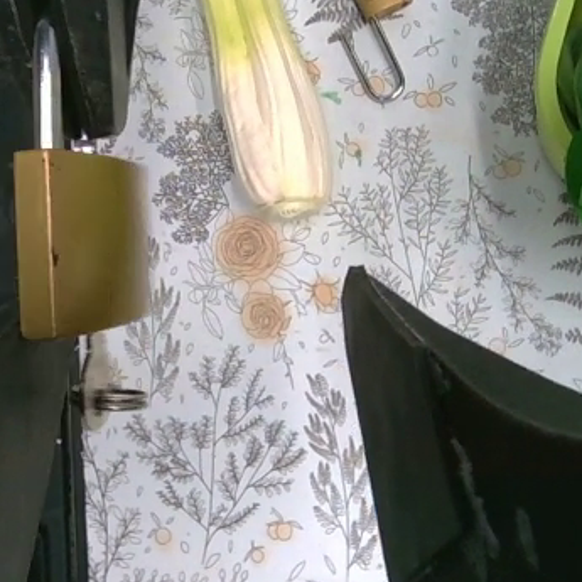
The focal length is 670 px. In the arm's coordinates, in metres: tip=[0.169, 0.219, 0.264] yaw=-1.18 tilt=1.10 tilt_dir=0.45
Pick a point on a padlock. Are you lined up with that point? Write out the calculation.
Padlock: at (78, 243)
Spot straight below the gripper: (263, 328)
Gap right in the picture ≈ -0.017 m
Gap up in the picture ≈ 0.003 m
Picture right, in the arm's axes = (cos(yaw), sin(yaw)) = (cos(-1.18), sin(-1.18)) = (0.381, -0.925)
Picture up, in the arm's axes = (-sin(yaw), cos(yaw)) = (0.925, 0.381)
Move = gap right × picture right + gap up × picture up = -0.017 × (0.381, -0.925) + 0.003 × (0.925, 0.381) = (-0.004, 0.017) m
Target = tip + move = (0.169, 0.219) + (-0.004, 0.017) = (0.165, 0.236) m
Length of the move = √((-0.004)² + 0.017²) = 0.017 m
Lined up (within 0.02 m)? 0.017 < 0.02, so yes
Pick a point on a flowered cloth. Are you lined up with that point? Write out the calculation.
Flowered cloth: at (444, 221)
Spot straight below the gripper: (263, 328)
Gap right in the picture ≈ 0.108 m
Gap up in the picture ≈ 0.062 m
Picture right, in the arm's axes = (cos(yaw), sin(yaw)) = (cos(-1.18), sin(-1.18)) = (0.381, -0.925)
Picture up, in the arm's axes = (-sin(yaw), cos(yaw)) = (0.925, 0.381)
Move = gap right × picture right + gap up × picture up = 0.108 × (0.381, -0.925) + 0.062 × (0.925, 0.381) = (0.098, -0.076) m
Target = tip + move = (0.169, 0.219) + (0.098, -0.076) = (0.267, 0.143) m
Length of the move = √(0.098² + (-0.076)²) = 0.124 m
Lined up (within 0.02 m)? 0.124 ≥ 0.02, so no
